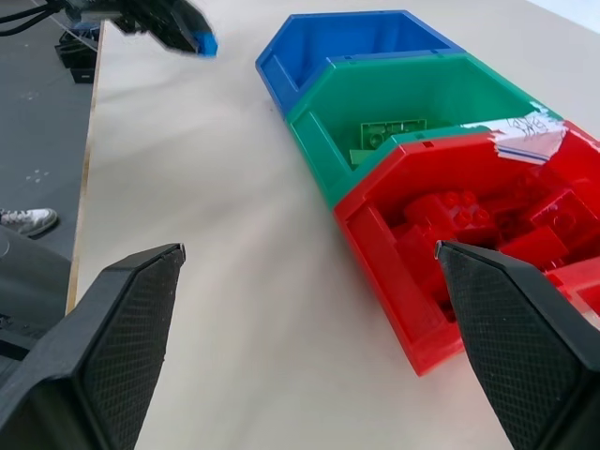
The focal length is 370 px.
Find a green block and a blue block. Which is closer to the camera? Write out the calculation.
Green block: pixel (441, 86), depth ≈ 34.8 cm
Blue block: pixel (311, 41), depth ≈ 40.0 cm
Comparison: 34.8 < 40.0
Closer: green block
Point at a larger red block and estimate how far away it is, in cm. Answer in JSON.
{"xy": [451, 187], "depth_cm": 25.9}
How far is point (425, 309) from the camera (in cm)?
18.9
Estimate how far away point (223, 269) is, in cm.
25.5
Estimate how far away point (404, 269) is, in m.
0.20
